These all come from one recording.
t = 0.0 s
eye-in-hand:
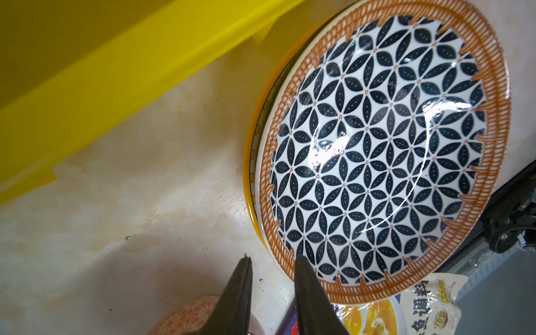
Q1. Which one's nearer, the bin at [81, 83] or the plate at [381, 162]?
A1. Between the bin at [81, 83] and the plate at [381, 162], the one more in the foreground is the bin.

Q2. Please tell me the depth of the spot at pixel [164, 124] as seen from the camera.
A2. The photo places the spot at pixel [164, 124] at a depth of 14.2cm.

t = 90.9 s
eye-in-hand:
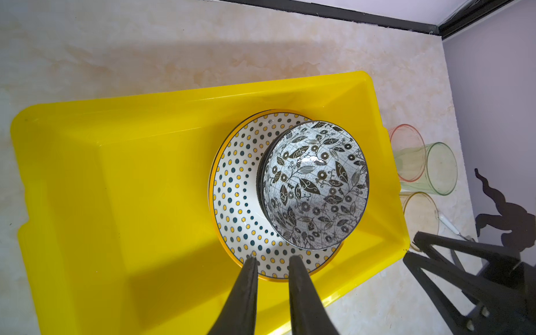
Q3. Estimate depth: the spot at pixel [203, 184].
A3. The distance from the camera to the spot at pixel [203, 184] is 26.9cm.

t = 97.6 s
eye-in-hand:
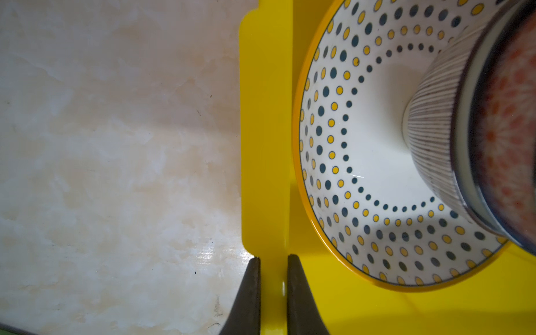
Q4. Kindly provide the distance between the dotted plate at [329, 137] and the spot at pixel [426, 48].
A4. As the crow flies, the dotted plate at [329, 137] to the spot at pixel [426, 48] is 9.5cm.

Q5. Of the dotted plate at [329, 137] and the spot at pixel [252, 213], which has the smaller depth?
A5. The nearer to the camera, of the dotted plate at [329, 137] and the spot at pixel [252, 213], is the spot at pixel [252, 213].

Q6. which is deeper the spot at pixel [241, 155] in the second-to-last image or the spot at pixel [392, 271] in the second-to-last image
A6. Between the spot at pixel [392, 271] in the second-to-last image and the spot at pixel [241, 155] in the second-to-last image, the one that lies farther from the camera is the spot at pixel [392, 271] in the second-to-last image.

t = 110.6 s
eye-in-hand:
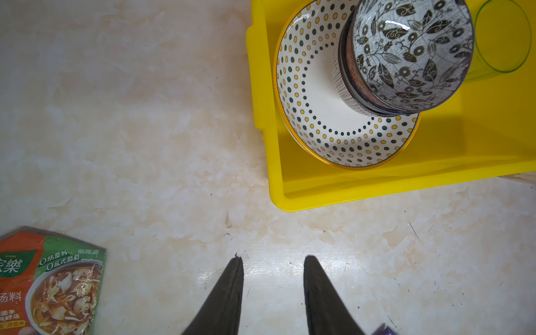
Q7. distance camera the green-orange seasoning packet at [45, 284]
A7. From where the picture was taken, the green-orange seasoning packet at [45, 284] is about 23.6cm away.

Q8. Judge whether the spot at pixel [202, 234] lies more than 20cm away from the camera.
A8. Yes.

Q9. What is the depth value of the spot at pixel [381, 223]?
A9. Along the camera's viewing axis, the spot at pixel [381, 223] is 30.8cm out.

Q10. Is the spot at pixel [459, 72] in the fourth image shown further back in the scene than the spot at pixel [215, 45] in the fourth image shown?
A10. No.

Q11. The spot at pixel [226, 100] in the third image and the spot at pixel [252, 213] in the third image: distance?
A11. Going straight from the spot at pixel [226, 100] in the third image to the spot at pixel [252, 213] in the third image covers 11.1cm.

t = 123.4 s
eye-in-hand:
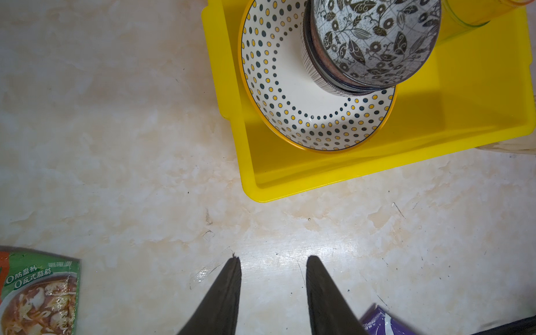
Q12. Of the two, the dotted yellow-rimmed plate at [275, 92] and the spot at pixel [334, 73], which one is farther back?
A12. Between the dotted yellow-rimmed plate at [275, 92] and the spot at pixel [334, 73], the greater distance from the camera belongs to the dotted yellow-rimmed plate at [275, 92].

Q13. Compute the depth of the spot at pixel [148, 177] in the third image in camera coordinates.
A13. The z-distance from the camera to the spot at pixel [148, 177] in the third image is 16.9cm.

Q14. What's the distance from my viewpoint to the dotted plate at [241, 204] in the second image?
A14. From where the picture was taken, the dotted plate at [241, 204] in the second image is about 25.7cm away.

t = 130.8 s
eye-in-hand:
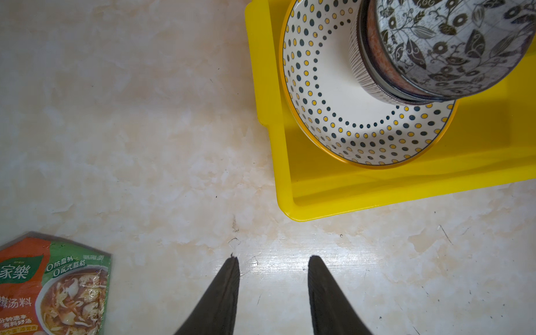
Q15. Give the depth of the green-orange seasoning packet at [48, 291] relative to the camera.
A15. From the lens, the green-orange seasoning packet at [48, 291] is about 23.3cm away.

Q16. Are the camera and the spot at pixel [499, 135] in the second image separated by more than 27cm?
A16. Yes.

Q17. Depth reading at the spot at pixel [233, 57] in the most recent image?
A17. The spot at pixel [233, 57] in the most recent image is at a depth of 24.2cm.

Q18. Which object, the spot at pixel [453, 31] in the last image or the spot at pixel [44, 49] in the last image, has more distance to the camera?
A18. Of the spot at pixel [453, 31] in the last image and the spot at pixel [44, 49] in the last image, the one sitting further away is the spot at pixel [44, 49] in the last image.

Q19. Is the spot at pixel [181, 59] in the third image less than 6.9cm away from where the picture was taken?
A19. No.

